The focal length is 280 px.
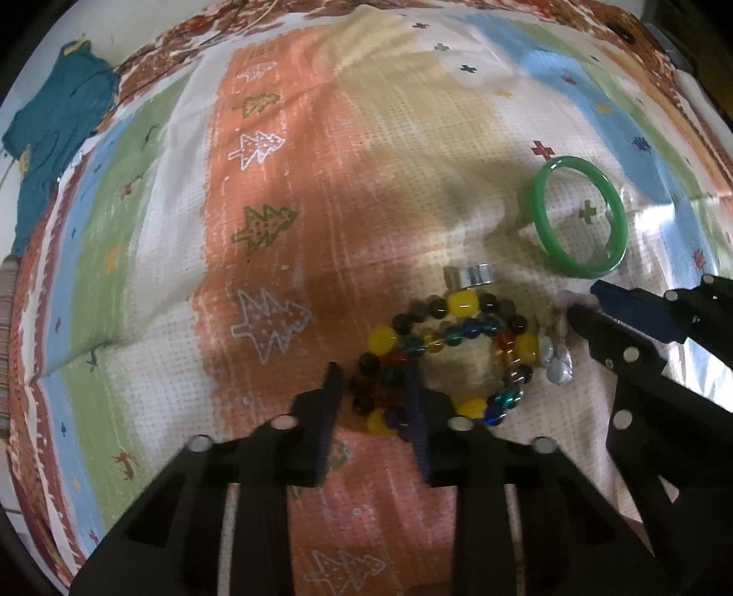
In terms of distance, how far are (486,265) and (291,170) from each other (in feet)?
0.419

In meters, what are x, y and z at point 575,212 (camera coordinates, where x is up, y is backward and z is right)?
(0.053, -0.128, 0.121)

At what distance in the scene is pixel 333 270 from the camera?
0.409 feet

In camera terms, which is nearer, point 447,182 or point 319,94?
point 447,182

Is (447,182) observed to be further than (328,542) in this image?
Yes

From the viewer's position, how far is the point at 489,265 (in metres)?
0.120

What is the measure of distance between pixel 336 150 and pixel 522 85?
185 millimetres

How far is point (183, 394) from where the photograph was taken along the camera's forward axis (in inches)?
4.74

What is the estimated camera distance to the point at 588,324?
0.098 metres

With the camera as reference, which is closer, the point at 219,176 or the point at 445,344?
the point at 445,344

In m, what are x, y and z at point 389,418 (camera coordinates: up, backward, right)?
(-0.049, -0.113, 0.008)

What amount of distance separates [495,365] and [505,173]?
108 mm

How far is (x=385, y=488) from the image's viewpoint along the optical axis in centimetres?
10.8

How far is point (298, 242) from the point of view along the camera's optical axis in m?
0.142

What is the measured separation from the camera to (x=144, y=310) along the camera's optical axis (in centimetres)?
13.7

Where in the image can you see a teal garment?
(55, 133)

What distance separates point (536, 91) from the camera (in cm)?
16.5

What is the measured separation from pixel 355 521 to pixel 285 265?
0.420 ft
